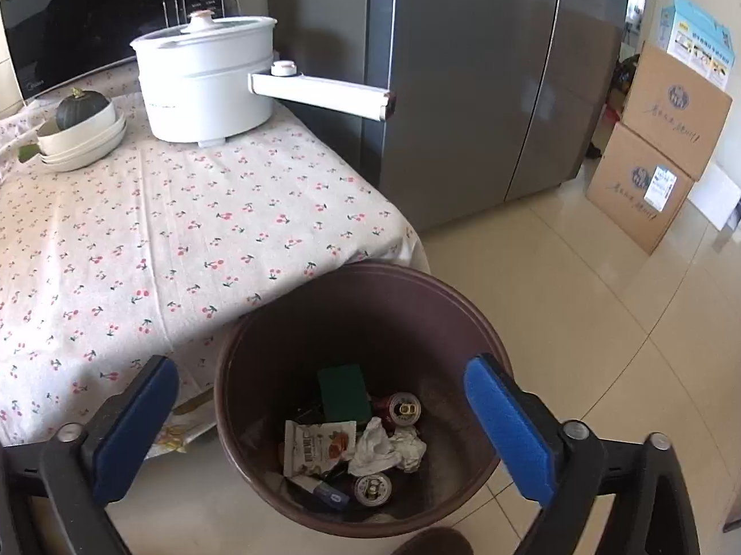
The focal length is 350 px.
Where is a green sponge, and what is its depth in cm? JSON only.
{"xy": [344, 395], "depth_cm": 43.9}
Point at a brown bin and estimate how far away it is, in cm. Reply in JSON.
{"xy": [413, 334], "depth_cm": 39.1}
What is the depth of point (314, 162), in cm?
45.5
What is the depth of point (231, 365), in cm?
28.4
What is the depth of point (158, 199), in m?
0.399
